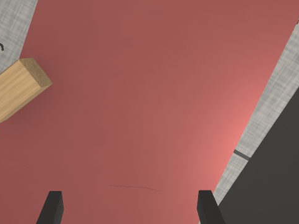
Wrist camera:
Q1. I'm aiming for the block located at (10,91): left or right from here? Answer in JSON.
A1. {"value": "left"}

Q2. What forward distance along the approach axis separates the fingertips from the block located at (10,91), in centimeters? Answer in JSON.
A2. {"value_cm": 12.3}

